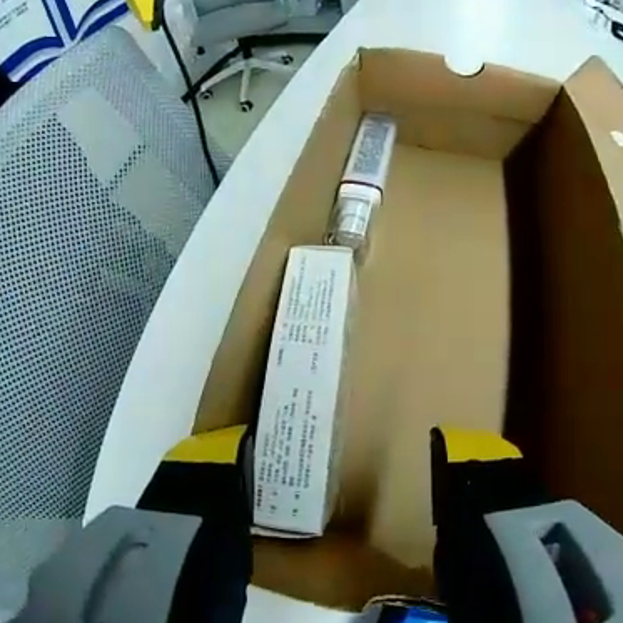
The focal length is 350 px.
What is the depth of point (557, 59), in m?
0.41
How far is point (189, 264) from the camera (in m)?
0.23
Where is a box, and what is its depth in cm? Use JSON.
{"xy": [543, 303], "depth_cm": 19.2}
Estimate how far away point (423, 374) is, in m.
0.19
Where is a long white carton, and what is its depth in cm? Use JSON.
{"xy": [298, 441], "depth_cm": 11.4}
